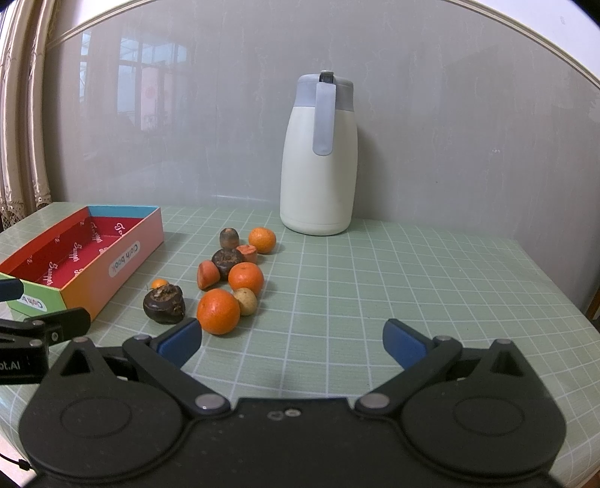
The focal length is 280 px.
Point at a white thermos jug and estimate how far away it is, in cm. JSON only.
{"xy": [321, 146], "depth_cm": 36.1}
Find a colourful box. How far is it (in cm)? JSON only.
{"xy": [84, 258], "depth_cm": 35.4}
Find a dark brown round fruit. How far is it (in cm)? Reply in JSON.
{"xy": [225, 258], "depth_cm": 34.2}
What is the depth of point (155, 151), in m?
0.576
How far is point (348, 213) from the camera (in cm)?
47.7
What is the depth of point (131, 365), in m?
0.073
